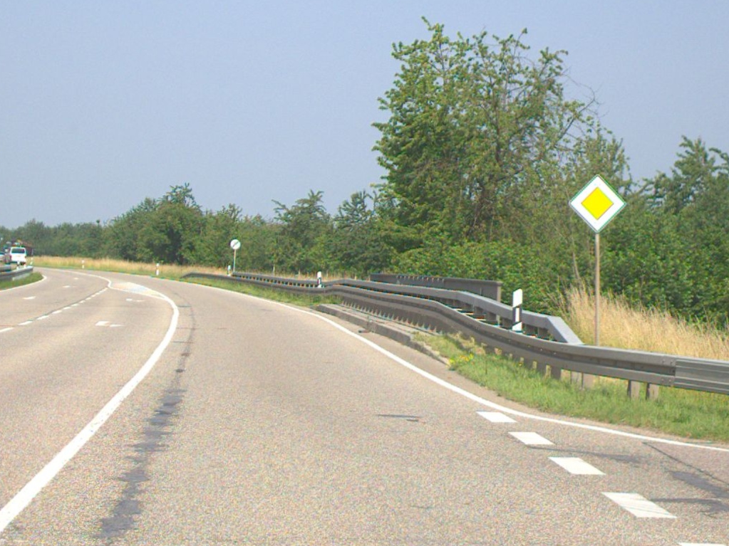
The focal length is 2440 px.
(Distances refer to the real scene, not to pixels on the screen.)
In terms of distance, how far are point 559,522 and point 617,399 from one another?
35.3 ft

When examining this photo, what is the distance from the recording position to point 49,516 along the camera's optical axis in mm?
13025

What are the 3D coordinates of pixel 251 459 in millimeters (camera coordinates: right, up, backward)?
(-778, -1273, -16760)

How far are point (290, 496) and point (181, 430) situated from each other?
190 inches

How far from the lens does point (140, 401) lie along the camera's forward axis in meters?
22.2

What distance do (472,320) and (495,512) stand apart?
2647 centimetres

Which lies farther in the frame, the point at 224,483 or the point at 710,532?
the point at 224,483

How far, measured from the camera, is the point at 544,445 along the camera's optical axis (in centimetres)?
1848

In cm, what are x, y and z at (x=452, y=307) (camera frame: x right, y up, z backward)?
(169, -67, -4705)

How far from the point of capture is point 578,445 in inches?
728

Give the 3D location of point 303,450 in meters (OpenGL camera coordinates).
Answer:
(-0.43, -1.26, -17.43)

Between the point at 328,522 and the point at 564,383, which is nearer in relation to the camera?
the point at 328,522

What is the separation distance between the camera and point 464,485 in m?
15.2

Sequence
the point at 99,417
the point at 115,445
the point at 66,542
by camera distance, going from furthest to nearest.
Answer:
the point at 99,417, the point at 115,445, the point at 66,542

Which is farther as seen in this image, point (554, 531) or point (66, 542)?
point (554, 531)

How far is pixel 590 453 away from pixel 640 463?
2.28 ft

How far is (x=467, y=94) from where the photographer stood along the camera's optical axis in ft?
261

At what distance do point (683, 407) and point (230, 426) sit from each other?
5.03 m

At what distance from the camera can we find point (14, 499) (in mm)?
13777

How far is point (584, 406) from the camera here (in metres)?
22.9

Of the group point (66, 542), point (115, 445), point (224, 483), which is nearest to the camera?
point (66, 542)

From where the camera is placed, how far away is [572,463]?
17074 mm

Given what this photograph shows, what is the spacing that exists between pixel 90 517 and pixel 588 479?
4.03 metres
